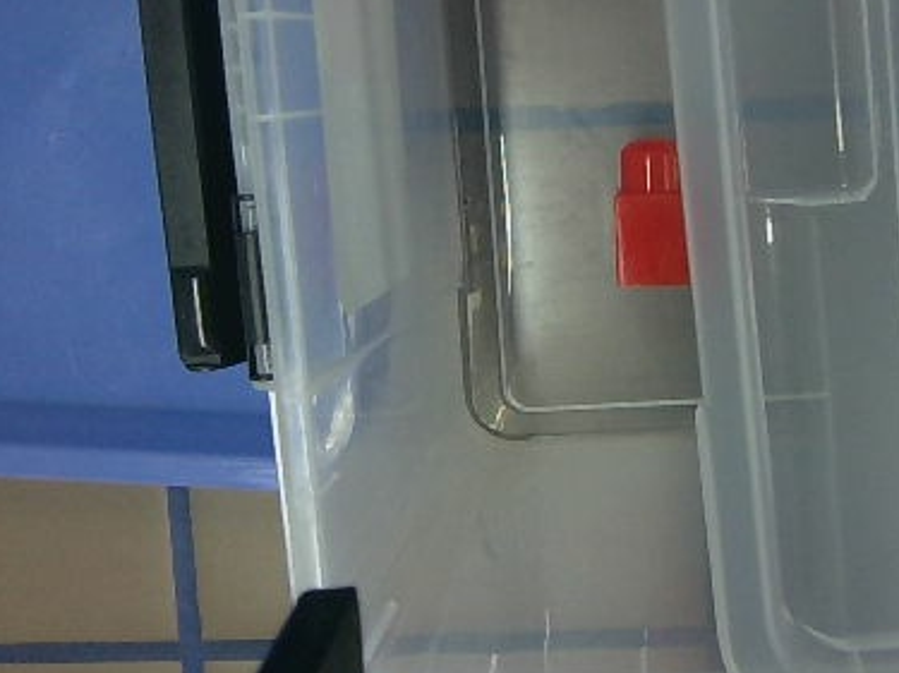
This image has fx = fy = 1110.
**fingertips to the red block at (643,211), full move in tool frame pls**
0.1cm left / 2.5cm up / 27.9cm forward

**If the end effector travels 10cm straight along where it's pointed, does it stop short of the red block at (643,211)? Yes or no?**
yes

